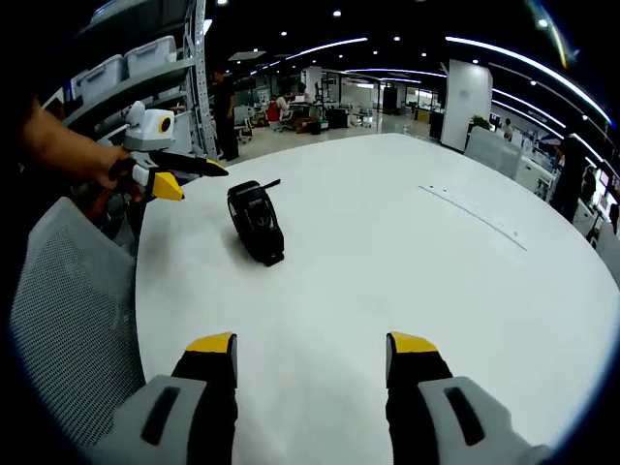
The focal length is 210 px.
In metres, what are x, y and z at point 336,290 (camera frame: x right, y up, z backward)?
(0.025, -0.055, -0.218)

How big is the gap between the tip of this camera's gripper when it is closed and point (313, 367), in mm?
56

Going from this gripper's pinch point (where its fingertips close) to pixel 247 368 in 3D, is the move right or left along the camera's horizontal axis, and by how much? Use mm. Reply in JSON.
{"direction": "left", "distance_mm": 63}

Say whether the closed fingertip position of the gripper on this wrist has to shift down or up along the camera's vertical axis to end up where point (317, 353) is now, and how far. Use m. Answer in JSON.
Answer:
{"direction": "down", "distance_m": 0.039}

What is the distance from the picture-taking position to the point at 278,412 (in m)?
0.120

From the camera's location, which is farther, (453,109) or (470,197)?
(453,109)

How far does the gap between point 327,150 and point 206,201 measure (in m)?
0.424

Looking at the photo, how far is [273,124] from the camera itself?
447.0 cm

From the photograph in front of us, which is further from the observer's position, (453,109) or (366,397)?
(453,109)

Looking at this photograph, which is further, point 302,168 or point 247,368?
point 302,168

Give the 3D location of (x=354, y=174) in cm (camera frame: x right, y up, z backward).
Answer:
(9.6, 15.4, -46.3)

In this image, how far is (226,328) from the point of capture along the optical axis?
0.181 meters

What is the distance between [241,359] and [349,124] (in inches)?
212.62

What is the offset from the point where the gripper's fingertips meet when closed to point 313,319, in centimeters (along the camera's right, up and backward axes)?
(-0.4, -1.6, -6.6)

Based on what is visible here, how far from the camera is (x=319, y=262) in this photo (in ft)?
0.824

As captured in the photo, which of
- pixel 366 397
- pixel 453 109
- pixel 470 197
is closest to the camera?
pixel 366 397

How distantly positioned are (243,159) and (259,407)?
3.306 meters

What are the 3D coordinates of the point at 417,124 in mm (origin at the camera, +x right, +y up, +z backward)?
(2945, 3284, -4612)

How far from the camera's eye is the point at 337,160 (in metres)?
0.549

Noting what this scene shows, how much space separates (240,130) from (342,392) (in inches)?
185.21

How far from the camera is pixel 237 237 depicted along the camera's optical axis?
0.294 meters

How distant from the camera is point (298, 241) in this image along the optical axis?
28.1 centimetres

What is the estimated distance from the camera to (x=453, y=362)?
0.446 feet

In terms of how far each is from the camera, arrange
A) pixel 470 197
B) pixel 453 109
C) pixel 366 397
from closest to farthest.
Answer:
pixel 366 397, pixel 470 197, pixel 453 109

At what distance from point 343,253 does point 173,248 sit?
268 millimetres

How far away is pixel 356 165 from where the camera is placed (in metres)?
0.518

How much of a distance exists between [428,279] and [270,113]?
212.63 inches
